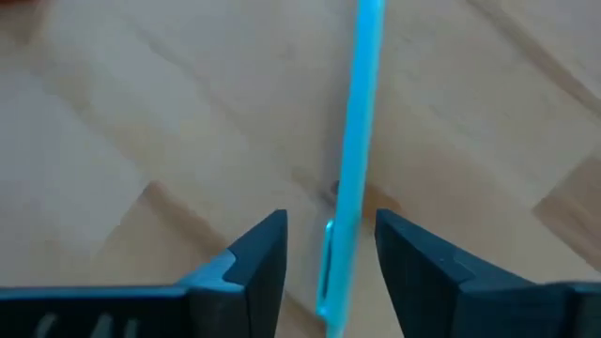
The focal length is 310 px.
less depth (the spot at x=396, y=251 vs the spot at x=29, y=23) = the spot at x=396, y=251
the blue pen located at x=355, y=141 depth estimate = 108 millimetres
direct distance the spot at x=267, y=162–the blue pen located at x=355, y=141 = 36 millimetres
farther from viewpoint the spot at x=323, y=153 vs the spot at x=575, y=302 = the spot at x=323, y=153
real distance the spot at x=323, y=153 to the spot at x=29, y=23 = 126 millimetres
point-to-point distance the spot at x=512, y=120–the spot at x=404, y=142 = 39 millimetres
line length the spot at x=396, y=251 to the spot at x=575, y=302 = 51 millimetres
